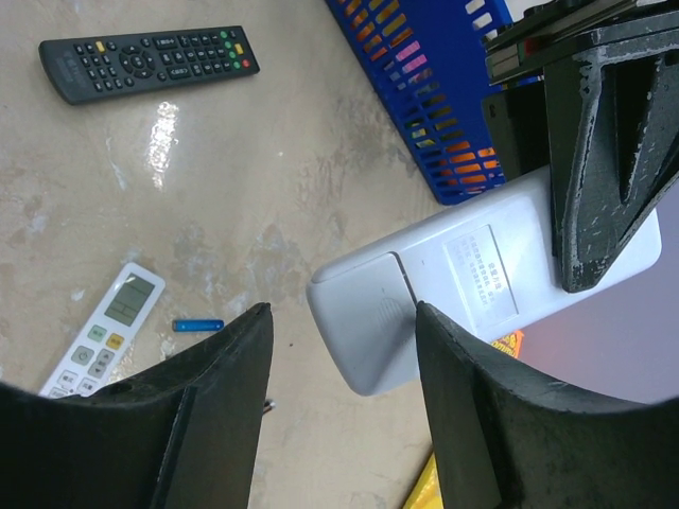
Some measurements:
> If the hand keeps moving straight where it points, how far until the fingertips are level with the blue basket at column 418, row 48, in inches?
15.4
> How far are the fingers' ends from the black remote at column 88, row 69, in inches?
12.1
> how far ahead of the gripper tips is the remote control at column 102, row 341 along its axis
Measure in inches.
2.8
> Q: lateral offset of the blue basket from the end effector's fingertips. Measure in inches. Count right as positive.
3.1
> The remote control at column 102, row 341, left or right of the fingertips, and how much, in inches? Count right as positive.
-7.2
